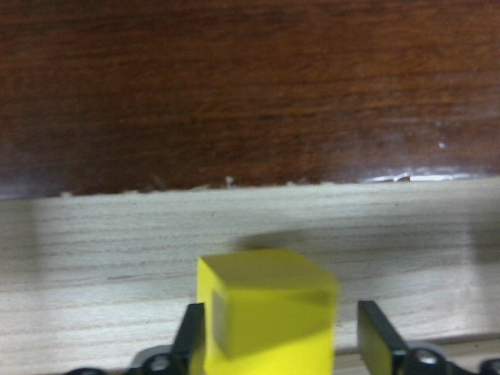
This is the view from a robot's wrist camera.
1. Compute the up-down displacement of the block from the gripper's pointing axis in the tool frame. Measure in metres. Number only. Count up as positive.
0.020
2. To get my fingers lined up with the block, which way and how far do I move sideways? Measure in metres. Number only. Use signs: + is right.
-0.006
